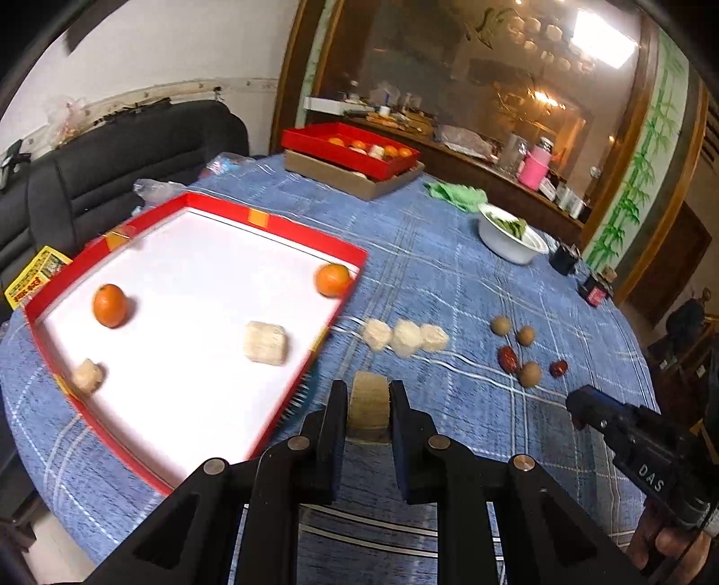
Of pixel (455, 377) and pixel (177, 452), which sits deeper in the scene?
Pixel (455, 377).
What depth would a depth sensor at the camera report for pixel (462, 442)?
182 mm.
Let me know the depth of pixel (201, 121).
820 mm.
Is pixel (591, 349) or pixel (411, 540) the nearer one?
Pixel (411, 540).
